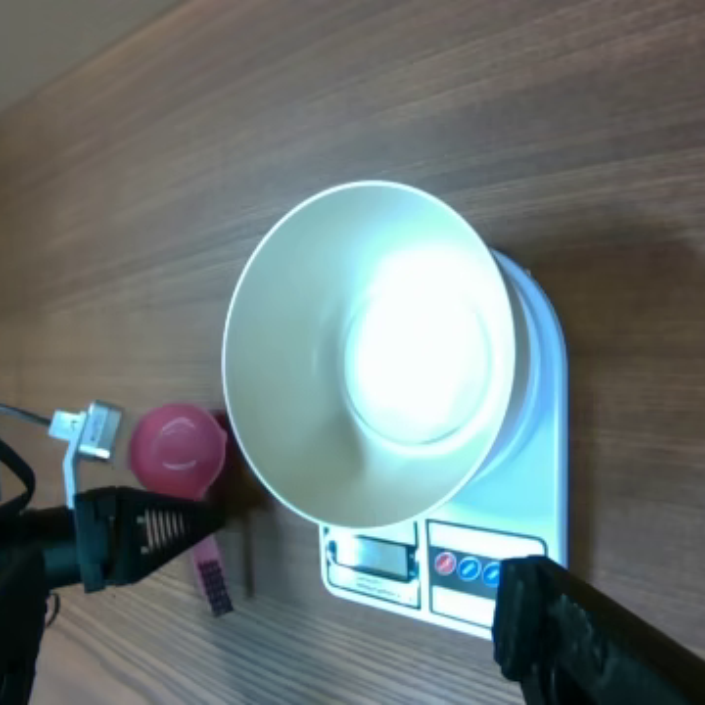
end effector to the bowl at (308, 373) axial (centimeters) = 27.1
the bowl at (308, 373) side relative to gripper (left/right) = right
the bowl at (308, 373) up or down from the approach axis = down
